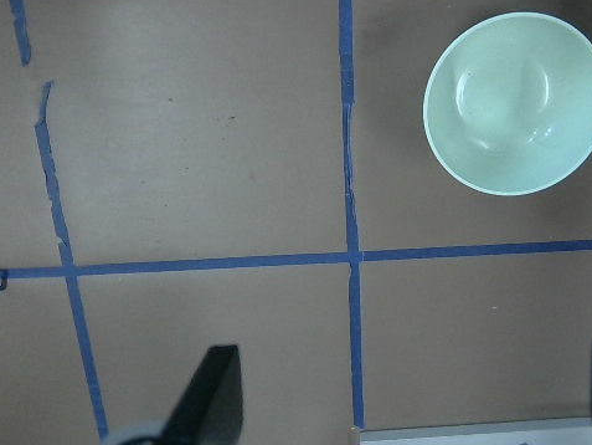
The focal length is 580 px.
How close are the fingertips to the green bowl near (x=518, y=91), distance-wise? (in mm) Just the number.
339
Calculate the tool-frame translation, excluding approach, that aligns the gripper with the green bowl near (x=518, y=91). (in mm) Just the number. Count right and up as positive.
[106, 68]
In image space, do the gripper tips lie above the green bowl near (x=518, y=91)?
no
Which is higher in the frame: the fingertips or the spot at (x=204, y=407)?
the fingertips
